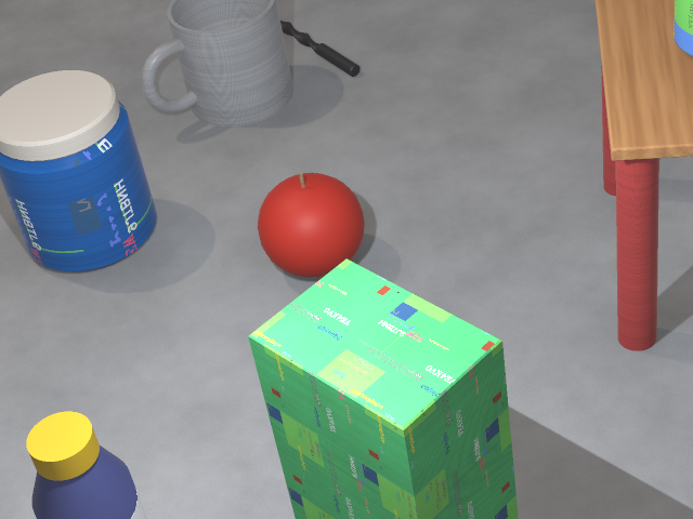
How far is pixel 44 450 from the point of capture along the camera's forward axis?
2.005ft

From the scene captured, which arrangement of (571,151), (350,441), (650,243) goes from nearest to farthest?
(350,441) → (650,243) → (571,151)

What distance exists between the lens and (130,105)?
1046mm

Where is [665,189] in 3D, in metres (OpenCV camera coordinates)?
(0.207, -0.045, 0.883)

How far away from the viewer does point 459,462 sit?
0.58 metres

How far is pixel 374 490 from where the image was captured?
58.8 centimetres

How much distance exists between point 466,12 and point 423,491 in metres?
0.60

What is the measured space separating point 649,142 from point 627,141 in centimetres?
1.1

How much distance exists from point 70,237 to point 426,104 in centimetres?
28.0

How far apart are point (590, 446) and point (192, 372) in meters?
0.24

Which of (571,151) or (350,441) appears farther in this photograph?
(571,151)

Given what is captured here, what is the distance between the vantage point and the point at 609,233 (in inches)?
33.78

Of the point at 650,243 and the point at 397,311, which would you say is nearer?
the point at 397,311

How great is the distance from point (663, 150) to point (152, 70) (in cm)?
42.1

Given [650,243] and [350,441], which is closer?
[350,441]

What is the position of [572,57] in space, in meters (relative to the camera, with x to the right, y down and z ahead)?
(0.168, -0.150, 1.013)

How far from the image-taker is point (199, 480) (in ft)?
2.46

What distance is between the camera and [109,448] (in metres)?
0.78

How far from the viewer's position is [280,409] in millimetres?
609

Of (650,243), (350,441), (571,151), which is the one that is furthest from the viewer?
(571,151)

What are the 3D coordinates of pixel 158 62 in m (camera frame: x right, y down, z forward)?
(-0.133, -0.139, 0.966)

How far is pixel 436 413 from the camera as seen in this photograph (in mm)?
551

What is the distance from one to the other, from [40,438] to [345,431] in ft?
0.47
